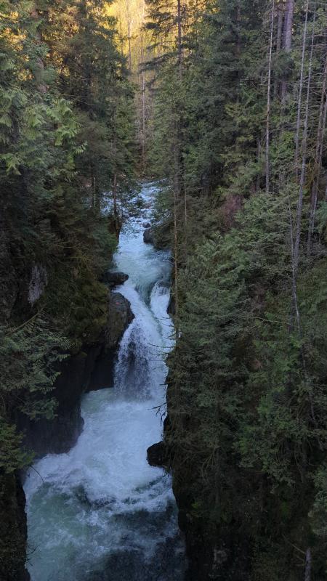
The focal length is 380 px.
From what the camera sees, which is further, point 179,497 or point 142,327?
point 142,327

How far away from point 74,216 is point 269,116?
9.11m

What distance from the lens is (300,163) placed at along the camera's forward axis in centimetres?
1501

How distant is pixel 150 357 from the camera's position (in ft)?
64.2

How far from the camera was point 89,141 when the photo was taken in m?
18.1

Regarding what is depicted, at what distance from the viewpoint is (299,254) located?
479 inches

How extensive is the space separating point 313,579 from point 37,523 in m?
9.30

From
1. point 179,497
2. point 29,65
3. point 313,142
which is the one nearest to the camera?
point 29,65

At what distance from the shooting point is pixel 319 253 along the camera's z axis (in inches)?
472

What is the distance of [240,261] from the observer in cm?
1316

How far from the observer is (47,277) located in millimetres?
15016

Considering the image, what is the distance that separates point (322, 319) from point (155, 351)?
12.2 m

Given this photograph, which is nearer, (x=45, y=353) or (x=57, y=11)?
(x=45, y=353)

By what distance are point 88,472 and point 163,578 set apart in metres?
5.20

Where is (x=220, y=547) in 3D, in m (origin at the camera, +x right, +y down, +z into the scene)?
(1.66, 7.49, 11.15)

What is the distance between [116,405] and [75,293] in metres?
6.23

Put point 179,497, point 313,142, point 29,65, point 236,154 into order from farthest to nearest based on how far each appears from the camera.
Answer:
point 236,154 > point 313,142 > point 179,497 > point 29,65

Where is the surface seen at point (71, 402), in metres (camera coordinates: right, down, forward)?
(-4.02, 4.92, 16.73)

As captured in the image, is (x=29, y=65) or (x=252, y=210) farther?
(x=252, y=210)

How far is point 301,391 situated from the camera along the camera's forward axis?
8234 millimetres

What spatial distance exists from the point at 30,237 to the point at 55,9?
13.5 metres

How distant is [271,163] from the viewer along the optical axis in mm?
16000

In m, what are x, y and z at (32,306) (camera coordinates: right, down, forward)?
(-4.75, 0.59, 13.84)
